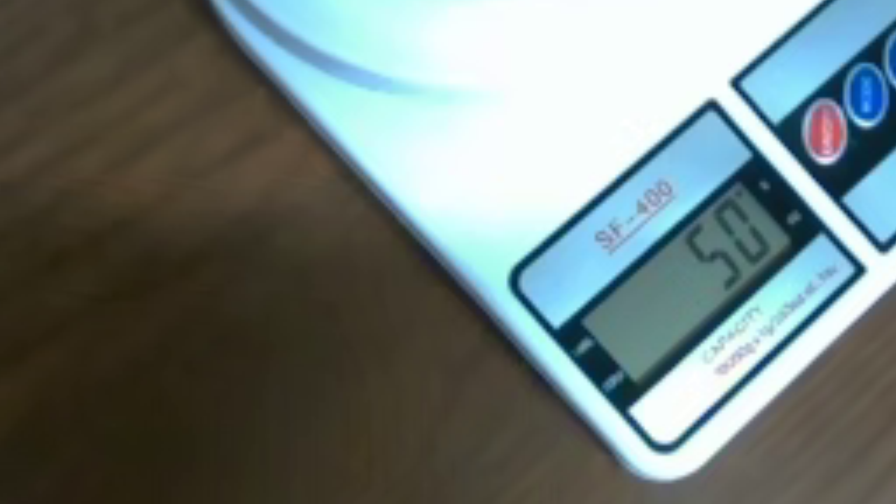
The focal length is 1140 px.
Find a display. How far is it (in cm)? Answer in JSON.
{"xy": [726, 250], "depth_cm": 26.8}
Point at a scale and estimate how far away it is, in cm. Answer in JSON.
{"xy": [680, 134], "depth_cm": 27.0}
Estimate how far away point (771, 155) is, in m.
0.272
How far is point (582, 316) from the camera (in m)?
0.262
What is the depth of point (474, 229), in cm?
26.2
